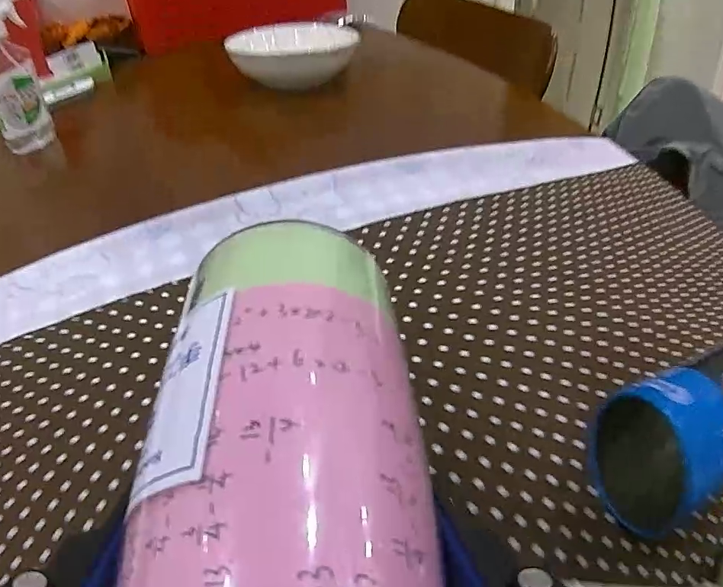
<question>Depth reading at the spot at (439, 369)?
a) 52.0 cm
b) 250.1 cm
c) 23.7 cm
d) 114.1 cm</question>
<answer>c) 23.7 cm</answer>
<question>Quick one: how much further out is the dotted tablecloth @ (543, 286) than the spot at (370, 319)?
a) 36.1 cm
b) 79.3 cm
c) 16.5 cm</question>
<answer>c) 16.5 cm</answer>
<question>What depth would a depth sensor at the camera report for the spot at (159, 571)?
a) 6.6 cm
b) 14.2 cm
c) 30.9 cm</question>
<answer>a) 6.6 cm</answer>
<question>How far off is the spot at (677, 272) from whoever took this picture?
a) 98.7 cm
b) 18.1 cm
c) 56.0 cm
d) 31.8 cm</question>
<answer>d) 31.8 cm</answer>
